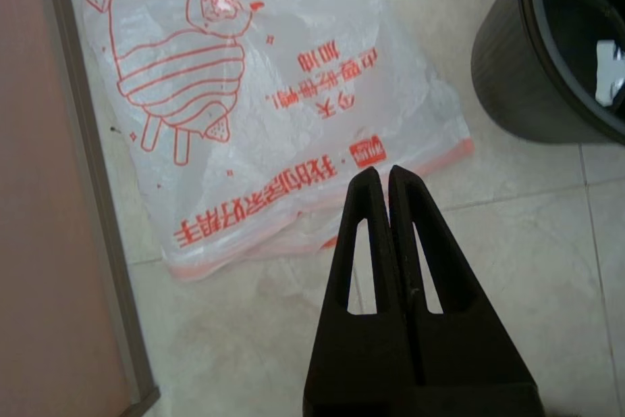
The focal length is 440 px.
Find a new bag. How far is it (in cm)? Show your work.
Location: (251, 108)
Edge pixels: (117, 130), (398, 23)
Span in pixels = sqrt((398 - 117)^2 + (130 - 23)^2) = 301 px
Actual span ≈ 33.5 cm
Distance from the camera = focal length * actual span / span in pixels = 440 * 33.5 / 301 = 49.0 cm
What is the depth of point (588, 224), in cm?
54.6
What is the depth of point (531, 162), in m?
0.544
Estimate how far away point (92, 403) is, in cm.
52.0
